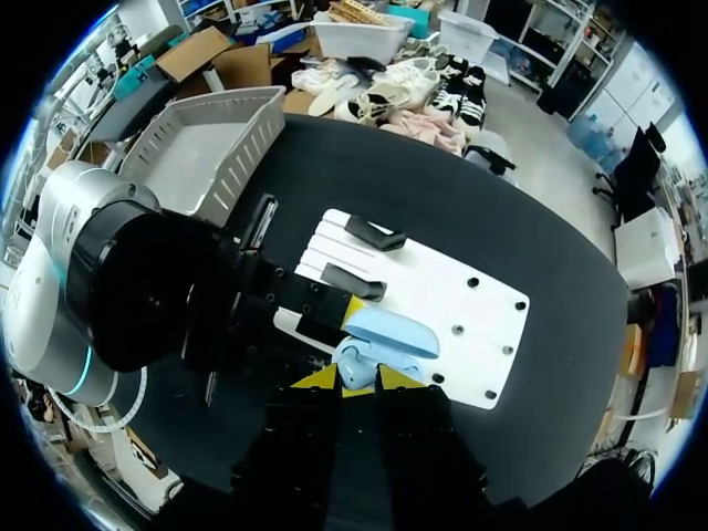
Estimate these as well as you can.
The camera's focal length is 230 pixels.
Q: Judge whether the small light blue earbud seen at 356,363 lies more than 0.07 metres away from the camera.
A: Yes.
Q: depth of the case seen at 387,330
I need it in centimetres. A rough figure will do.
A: 11 centimetres.
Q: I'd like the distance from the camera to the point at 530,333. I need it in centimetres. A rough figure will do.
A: 26 centimetres.
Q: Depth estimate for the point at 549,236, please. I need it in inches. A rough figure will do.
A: 11 inches.
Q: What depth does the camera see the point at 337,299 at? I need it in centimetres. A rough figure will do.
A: 12 centimetres.
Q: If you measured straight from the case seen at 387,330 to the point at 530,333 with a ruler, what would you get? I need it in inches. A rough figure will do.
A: 11 inches.
